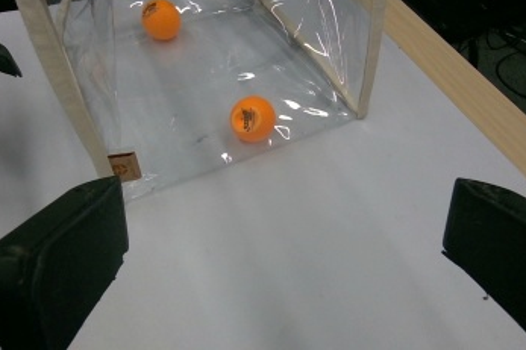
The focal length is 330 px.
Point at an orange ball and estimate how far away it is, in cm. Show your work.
Position in the image: (159, 14)
Edge pixels: (141, 19), (179, 19)
Apparent size = 179 − 141 = 38 px
Actual size ≈ 3.9 cm
Depth = focal length × actual size ÷ apparent size = 330 × 3.9 ÷ 38 = 33.9 cm
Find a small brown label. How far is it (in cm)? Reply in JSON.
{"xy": [125, 164], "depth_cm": 22.6}
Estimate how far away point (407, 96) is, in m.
0.35
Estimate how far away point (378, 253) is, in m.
0.26
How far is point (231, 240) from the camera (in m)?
0.25
